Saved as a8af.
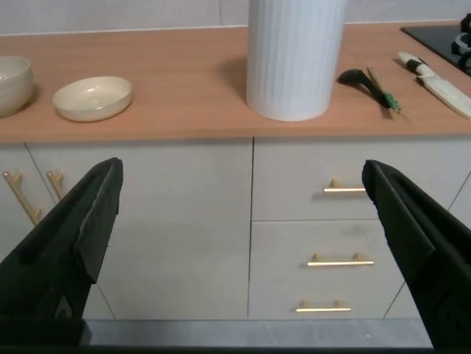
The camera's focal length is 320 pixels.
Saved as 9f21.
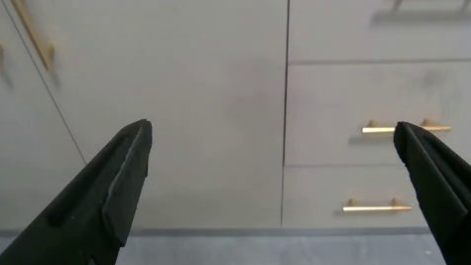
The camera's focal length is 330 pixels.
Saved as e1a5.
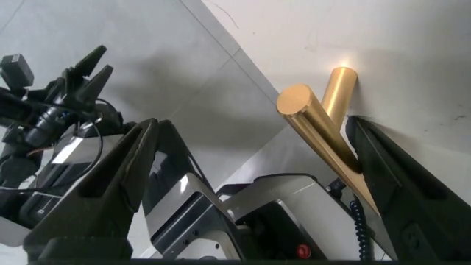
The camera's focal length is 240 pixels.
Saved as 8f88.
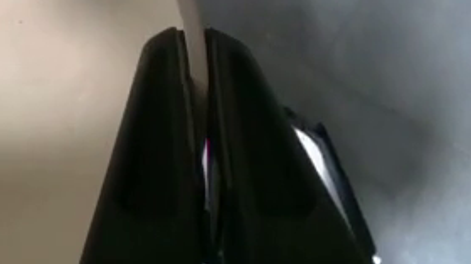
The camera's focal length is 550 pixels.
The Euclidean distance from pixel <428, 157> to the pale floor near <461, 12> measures 6.7 in.
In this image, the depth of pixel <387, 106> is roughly 26.6 in.
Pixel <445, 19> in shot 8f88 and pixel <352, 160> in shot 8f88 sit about 7.7 in from each other.
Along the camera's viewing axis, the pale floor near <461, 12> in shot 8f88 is 25.0 in out.
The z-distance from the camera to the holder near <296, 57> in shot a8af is 16.8 in.
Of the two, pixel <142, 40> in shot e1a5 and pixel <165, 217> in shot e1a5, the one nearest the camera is pixel <165, 217> in shot e1a5.
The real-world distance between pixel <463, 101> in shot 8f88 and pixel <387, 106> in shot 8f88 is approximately 3.1 in.
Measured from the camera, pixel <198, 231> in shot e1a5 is 17.6 in away.
